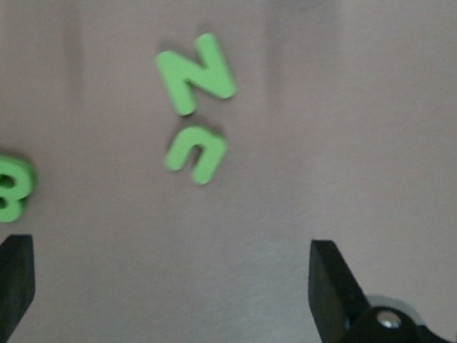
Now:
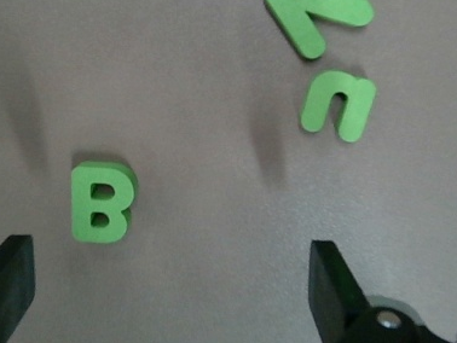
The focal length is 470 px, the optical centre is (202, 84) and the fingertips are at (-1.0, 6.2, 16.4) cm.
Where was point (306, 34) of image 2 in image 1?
[182, 95]
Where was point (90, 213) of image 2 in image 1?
out of view
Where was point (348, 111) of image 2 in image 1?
[202, 160]
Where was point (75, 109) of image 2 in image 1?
[0, 113]
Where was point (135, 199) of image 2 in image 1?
[31, 192]
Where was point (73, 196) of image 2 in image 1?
out of view
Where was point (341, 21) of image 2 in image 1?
[210, 91]
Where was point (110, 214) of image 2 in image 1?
[9, 200]
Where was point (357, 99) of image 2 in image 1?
[211, 152]
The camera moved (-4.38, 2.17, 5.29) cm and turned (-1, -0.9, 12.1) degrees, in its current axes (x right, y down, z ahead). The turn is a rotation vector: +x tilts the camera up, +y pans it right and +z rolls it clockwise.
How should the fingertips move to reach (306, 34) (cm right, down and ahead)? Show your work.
Match in image 1: (182, 95)
Lens distortion: small
Corrected for the turn = (182, 95) rotated by (1, 0.9, -12.1) degrees = (191, 90)
Disparity in x = 191 - 306 = -115 px
Pixels from centre = 191 - 202 = -11 px
Depth = (focal length * move right - pixels from centre * move ahead) / disparity = (470 * (-4.38) - (-11) * 5.29) / (-115) = (-2058.6 - (-58.19)) / (-115) = -2000.41 / (-115) = 17.4 cm
Right of the camera = (x - centre x) * depth / focal length = (306 - 202) * 17.4 / 470 = 3.9 cm
Down from the camera = (y - centre y) * depth / focal length = (34 - 84) * 17.4 / 470 = -1.9 cm
Offset = (right, down, depth) - fingertips = (3.9, -1.9, 17.4) - (-1.0, 6.2, 16.4) = (4.9, -8.1, 1.0) cm
Would the fingertips close on that exact spot? no
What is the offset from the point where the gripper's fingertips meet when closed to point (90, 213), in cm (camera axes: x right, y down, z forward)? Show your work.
Match in image 1: out of view, so can't triangulate
Estimated depth: about 18.5 cm
Right of the camera = (x - centre x) * depth / focal length = (90 - 202) * 18.5 / 470 = -4.4 cm
Down from the camera = (y - centre y) * depth / focal length = (213 - 84) * 18.5 / 470 = 5.1 cm
Offset = (right, down, depth) - fingertips = (-4.4, 5.1, 18.5) - (-1.0, 6.2, 16.4) = (-3.4, -1.1, 2.1) cm
Would the fingertips close on that exact spot? no
